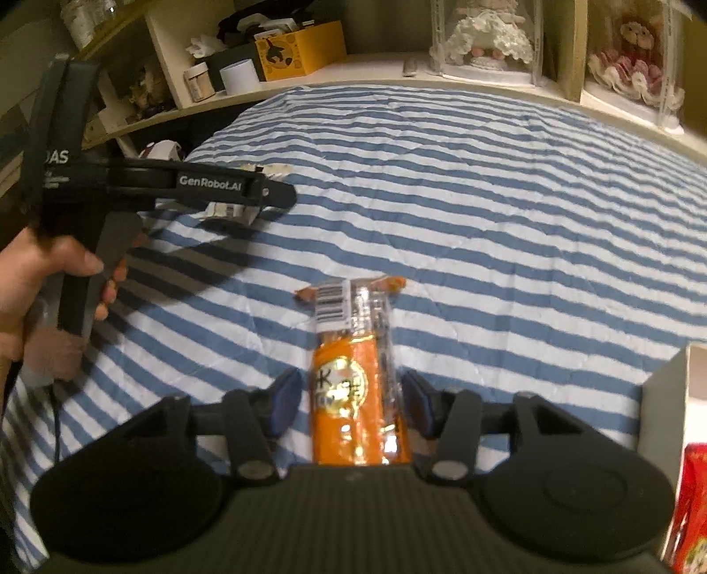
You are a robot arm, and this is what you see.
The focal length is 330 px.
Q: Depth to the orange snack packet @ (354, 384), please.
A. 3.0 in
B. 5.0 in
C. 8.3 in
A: B
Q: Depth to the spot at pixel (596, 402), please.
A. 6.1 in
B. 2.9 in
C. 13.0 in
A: A
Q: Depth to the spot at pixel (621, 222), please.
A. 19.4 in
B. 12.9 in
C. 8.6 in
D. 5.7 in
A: C
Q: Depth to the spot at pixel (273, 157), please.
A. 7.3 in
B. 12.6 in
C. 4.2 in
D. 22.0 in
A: B
